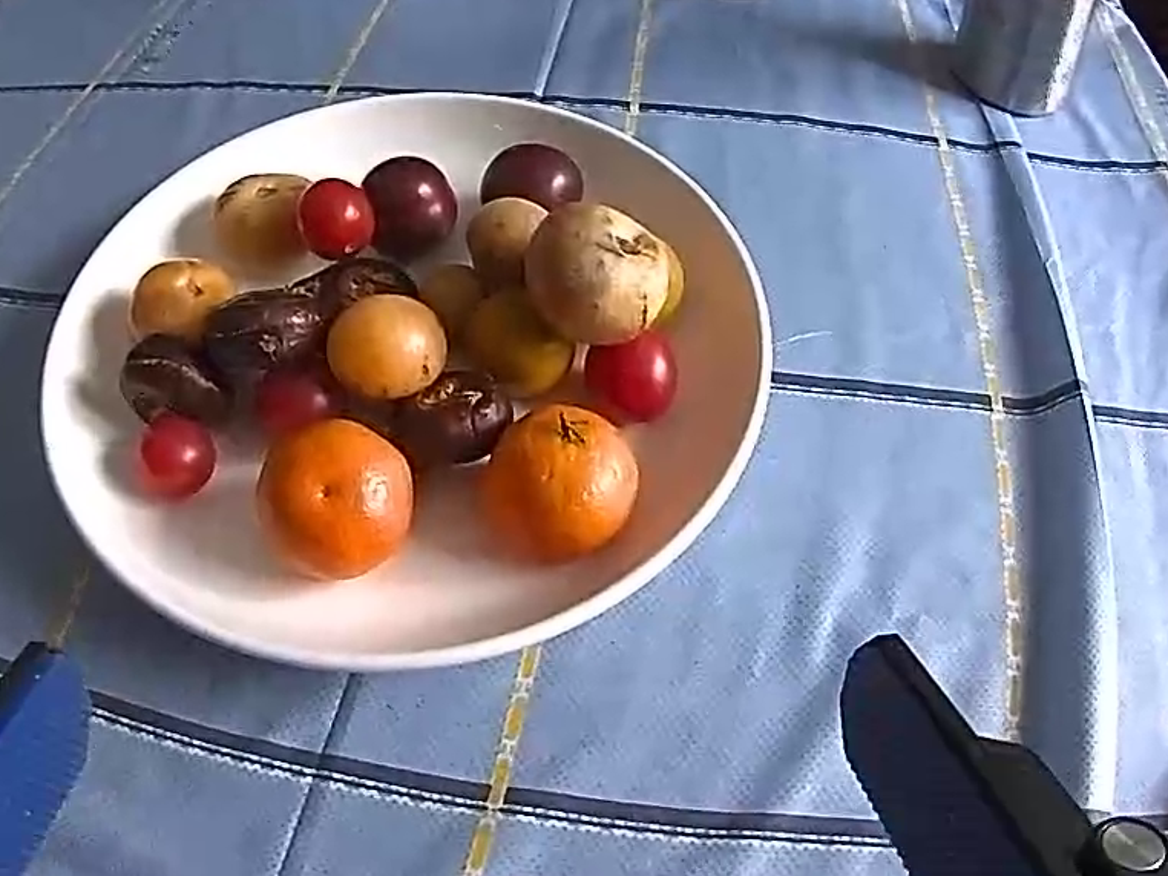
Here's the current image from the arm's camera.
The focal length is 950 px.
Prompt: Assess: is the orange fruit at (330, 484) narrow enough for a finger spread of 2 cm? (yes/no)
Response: no

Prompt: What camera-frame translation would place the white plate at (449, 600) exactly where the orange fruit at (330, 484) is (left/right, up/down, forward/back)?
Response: left: 3.4 cm; up: 3.7 cm; back: 1.6 cm

